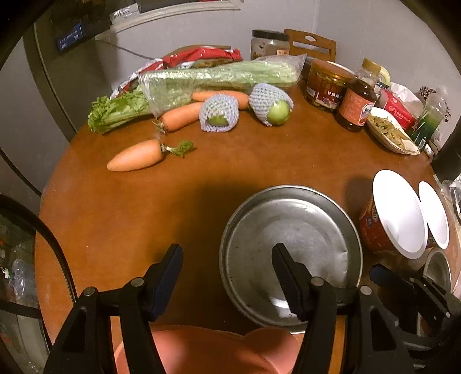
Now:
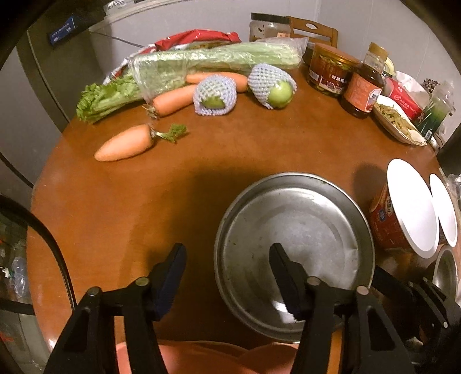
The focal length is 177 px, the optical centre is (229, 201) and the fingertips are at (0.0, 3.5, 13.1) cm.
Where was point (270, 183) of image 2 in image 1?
[267, 194]
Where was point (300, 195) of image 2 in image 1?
[294, 205]
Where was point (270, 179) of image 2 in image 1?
[268, 191]
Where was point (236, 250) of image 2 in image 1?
[238, 253]
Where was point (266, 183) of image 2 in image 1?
[264, 195]
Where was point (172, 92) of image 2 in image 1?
[179, 109]
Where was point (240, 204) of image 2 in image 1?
[242, 213]
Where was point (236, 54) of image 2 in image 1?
[238, 74]
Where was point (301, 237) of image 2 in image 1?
[295, 242]
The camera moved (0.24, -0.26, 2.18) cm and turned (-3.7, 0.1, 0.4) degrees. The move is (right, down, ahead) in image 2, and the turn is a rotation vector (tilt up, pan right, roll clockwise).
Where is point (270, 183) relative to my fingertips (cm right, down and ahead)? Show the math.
In image 1: (267, 194)
Lens distortion: small
Without the rotation = (267, 194) rotated by (3.7, -0.1, -0.4) degrees = (267, 182)
Disparity in x = 267 - 270 = -3 px, too small to triangulate
Depth by eye ≈ 14.7 cm
Right of the camera = (x - centre x) · depth / focal length = (270 - 229) · 14.7 / 177 = 3.4 cm
Down from the camera = (y - centre y) · depth / focal length = (183 - 201) · 14.7 / 177 = -1.5 cm
Offset = (right, down, depth) - fingertips = (3.4, -1.5, 14.7) - (0.0, 3.5, 13.1) = (3.4, -5.0, 1.6) cm
If I closed now, would that point be between the fingertips? no
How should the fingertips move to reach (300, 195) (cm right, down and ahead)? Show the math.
In image 1: (294, 205)
Lens distortion: small
Without the rotation = (294, 205) rotated by (3.7, -0.1, -0.4) degrees = (294, 193)
Disparity in x = 294 - 300 = -6 px, too small to triangulate
Depth by eye ≈ 15.5 cm
Right of the camera ≈ 6.6 cm
Down from the camera ≈ -0.5 cm
Offset = (right, down, depth) - fingertips = (6.6, -0.5, 15.5) - (0.0, 3.5, 13.1) = (6.6, -4.0, 2.4) cm
If I closed now, would that point be between the fingertips? no
